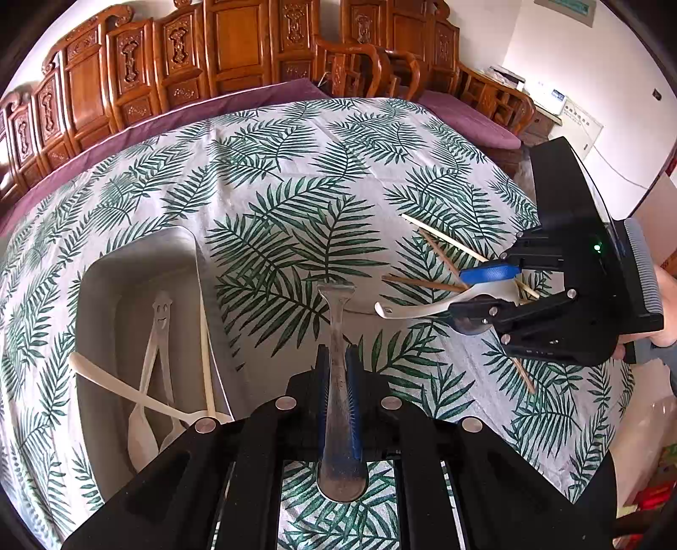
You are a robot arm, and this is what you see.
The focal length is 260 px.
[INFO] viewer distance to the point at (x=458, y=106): 86.8cm
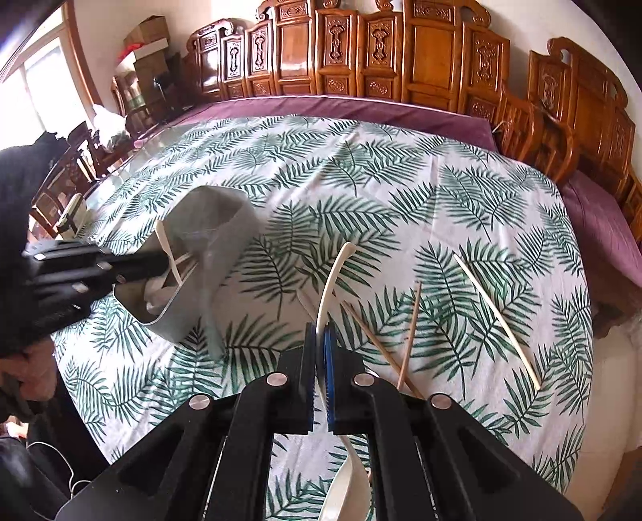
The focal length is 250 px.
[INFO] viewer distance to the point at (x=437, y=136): 44.2cm
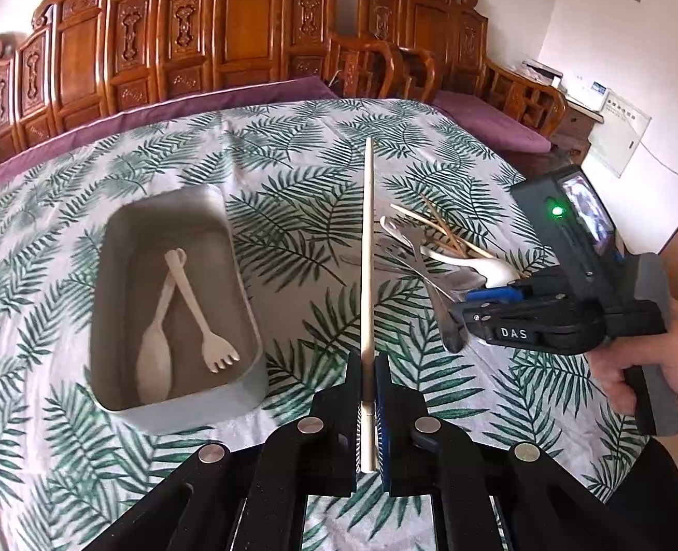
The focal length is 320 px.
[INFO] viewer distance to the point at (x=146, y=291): 25.7cm
